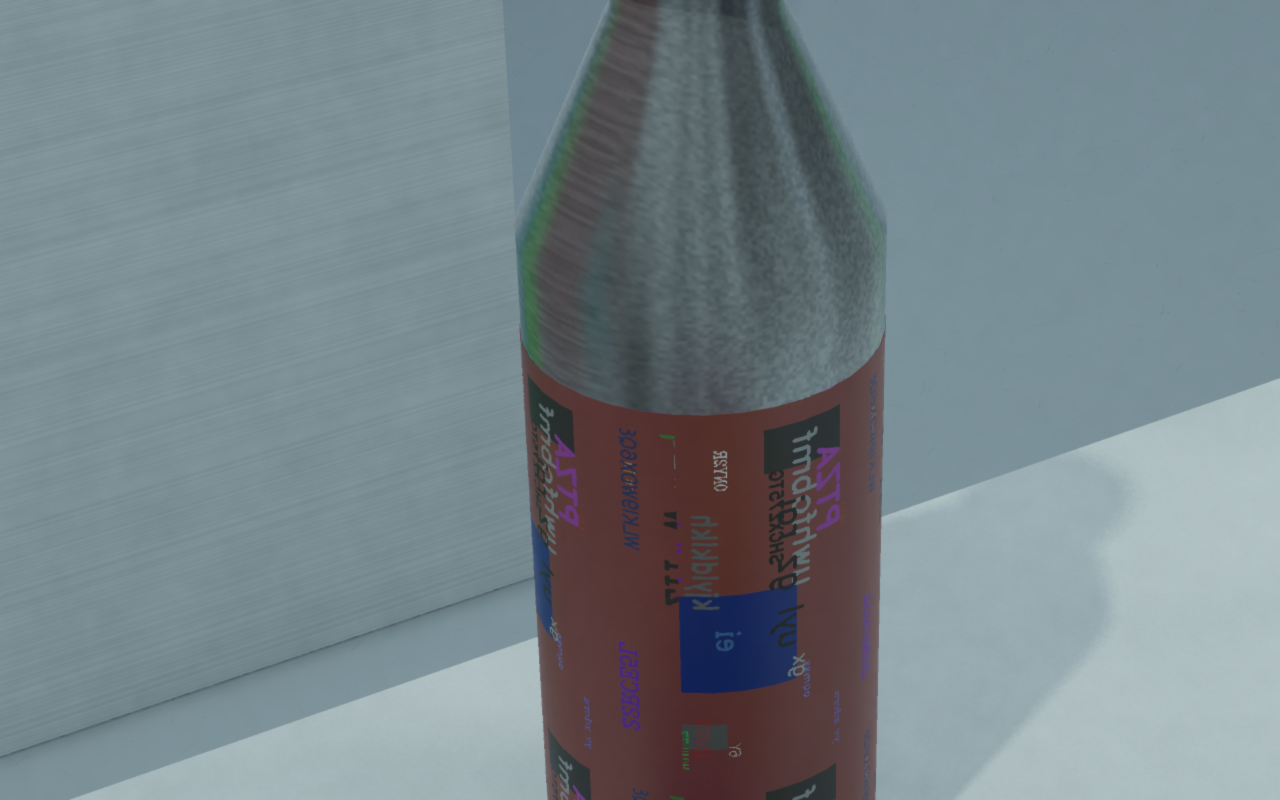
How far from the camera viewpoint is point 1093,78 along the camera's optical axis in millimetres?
2488

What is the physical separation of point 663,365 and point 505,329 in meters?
1.316

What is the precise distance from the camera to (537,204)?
411 mm

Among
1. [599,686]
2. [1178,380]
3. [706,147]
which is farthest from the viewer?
[1178,380]

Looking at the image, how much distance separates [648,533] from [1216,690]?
15.6 cm

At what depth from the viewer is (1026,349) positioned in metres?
2.066

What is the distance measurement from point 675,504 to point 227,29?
1.157 metres

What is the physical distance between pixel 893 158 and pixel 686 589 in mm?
1961

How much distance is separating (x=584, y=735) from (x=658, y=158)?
106mm

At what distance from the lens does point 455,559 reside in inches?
69.95

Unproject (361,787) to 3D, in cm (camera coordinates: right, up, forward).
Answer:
(-5.2, -7.2, 50.5)

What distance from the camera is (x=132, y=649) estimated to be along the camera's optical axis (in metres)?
1.680

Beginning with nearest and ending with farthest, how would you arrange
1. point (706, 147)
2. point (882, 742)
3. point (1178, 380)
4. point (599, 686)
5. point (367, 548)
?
point (706, 147) → point (599, 686) → point (882, 742) → point (367, 548) → point (1178, 380)

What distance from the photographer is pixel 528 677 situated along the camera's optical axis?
53.3 centimetres

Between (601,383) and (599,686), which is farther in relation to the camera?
(599,686)

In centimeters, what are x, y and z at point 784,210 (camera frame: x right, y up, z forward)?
(2.1, 2.8, 39.7)

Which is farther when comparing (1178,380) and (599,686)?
(1178,380)

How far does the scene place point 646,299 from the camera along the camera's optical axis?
0.397m

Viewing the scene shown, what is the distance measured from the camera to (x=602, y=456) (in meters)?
0.414

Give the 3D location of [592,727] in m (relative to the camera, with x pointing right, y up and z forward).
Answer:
(-0.008, -0.054, 0.445)

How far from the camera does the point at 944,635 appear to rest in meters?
0.541

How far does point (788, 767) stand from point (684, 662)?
0.095 ft

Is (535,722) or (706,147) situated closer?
(706,147)
